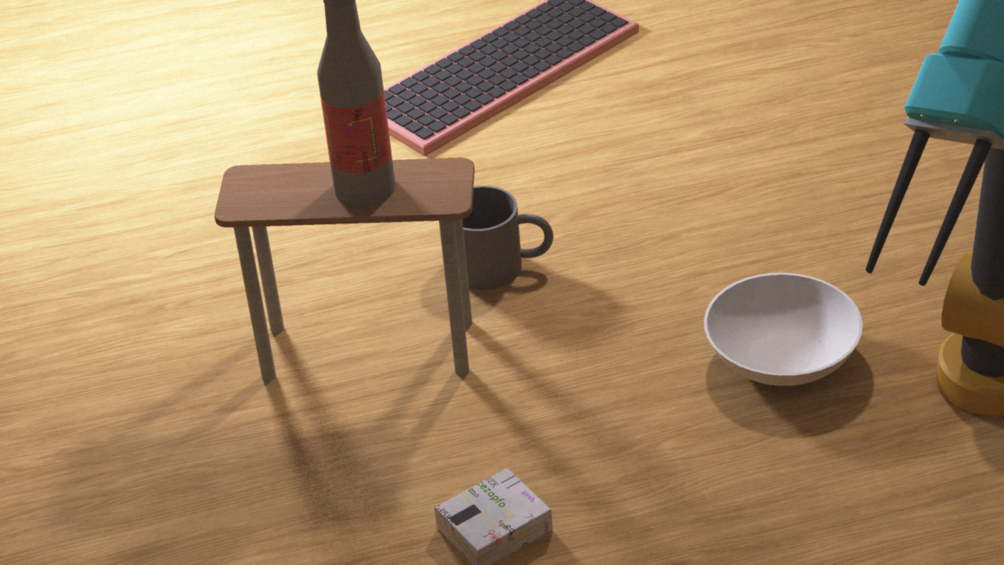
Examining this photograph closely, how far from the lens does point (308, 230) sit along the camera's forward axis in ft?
7.412

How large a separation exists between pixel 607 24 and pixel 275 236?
0.541 metres

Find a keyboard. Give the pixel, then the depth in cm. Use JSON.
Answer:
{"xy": [499, 69], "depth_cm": 245.4}

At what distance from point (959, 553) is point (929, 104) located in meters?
0.470

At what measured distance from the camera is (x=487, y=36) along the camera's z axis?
2515 millimetres

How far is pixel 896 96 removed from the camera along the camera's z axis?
2.386 m

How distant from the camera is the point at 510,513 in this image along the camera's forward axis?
1.861 metres

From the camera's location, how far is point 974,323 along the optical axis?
190.8 centimetres

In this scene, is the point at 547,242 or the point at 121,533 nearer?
the point at 121,533

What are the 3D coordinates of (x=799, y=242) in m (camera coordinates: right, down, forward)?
(0.324, -0.043, 2.186)

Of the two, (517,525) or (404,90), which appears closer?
(517,525)

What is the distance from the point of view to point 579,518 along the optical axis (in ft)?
6.201

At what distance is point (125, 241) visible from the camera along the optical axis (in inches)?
89.16

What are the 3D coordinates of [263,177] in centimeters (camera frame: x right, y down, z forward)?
(-23.5, -10.4, 198.6)

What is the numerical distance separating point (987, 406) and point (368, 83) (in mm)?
673

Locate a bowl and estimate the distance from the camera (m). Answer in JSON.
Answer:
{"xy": [783, 328], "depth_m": 2.072}

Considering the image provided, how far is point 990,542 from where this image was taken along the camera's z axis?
6.015ft

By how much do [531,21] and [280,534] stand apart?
0.886 metres

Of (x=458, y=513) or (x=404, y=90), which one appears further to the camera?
(x=404, y=90)
